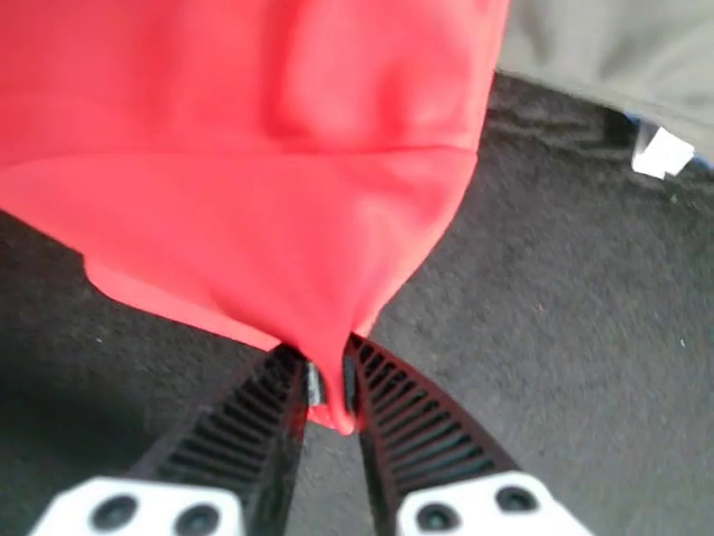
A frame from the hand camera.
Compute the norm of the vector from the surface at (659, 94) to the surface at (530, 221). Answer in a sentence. They're about 69mm apart.
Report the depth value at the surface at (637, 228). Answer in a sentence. It's 220mm away.
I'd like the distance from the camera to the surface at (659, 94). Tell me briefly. Roughly 159mm from the viewpoint.
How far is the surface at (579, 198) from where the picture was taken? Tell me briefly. Depth: 215mm.
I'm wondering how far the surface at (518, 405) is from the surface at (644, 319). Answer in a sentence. The distance is about 69mm.
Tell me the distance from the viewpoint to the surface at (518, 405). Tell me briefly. Roughly 234mm.
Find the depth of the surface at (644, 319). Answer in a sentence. It's about 230mm away.
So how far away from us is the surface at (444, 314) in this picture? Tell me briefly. About 221mm from the camera.
